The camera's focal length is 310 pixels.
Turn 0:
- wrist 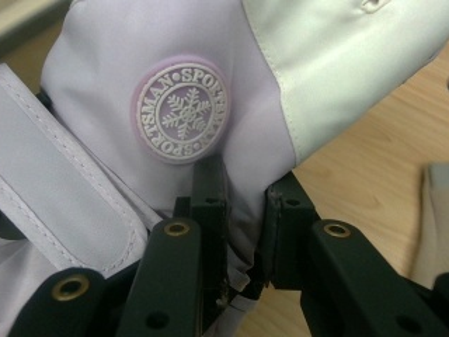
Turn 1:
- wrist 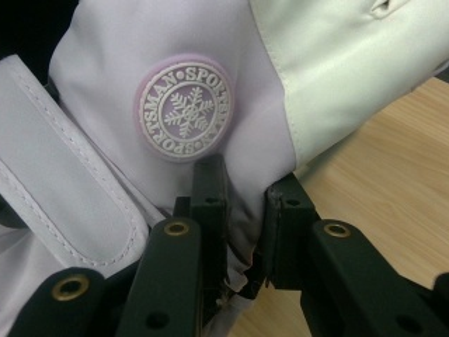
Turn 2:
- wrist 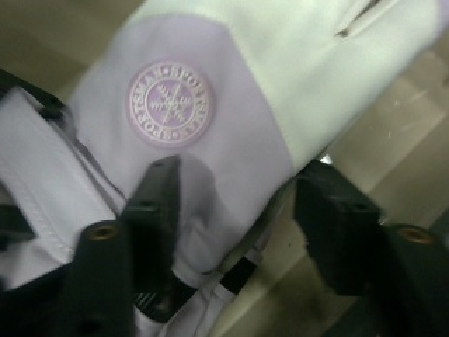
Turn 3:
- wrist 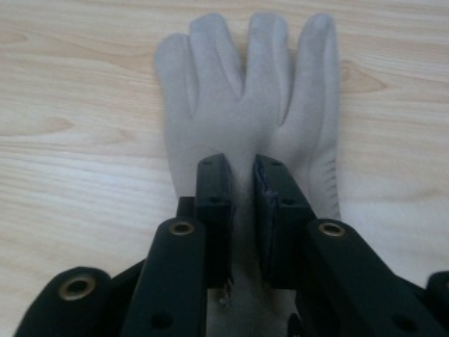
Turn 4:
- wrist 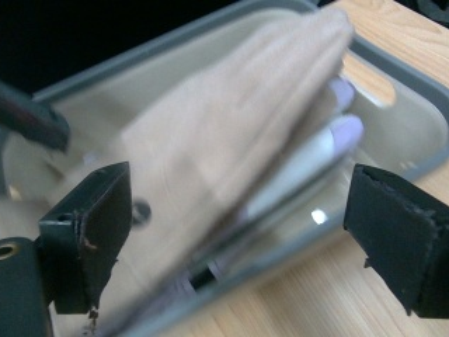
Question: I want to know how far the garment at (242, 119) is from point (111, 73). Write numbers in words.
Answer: Thirteen centimetres.

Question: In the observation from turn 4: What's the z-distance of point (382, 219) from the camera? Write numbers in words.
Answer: Eight centimetres.

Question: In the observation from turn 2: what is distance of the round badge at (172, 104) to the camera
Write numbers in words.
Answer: Ten centimetres.

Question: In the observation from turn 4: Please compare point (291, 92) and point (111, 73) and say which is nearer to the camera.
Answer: Point (291, 92).

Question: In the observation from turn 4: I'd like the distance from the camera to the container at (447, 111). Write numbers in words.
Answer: Eighteen centimetres.

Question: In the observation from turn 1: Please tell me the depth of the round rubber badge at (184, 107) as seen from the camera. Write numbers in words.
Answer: Eight centimetres.

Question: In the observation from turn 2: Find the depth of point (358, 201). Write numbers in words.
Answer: Seven centimetres.

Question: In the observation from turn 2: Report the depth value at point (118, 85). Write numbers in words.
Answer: Eleven centimetres.

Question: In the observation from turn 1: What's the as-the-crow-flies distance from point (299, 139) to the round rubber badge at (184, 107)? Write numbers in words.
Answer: Three centimetres.

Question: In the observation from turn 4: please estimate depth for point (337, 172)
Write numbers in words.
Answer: Twenty-three centimetres.

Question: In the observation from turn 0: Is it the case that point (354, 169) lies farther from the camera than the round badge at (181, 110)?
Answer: Yes.

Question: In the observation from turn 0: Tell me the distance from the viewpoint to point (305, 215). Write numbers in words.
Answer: Eight centimetres.

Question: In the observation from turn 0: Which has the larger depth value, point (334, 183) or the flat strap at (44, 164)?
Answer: Point (334, 183).

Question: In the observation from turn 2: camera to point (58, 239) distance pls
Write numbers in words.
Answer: Ten centimetres.

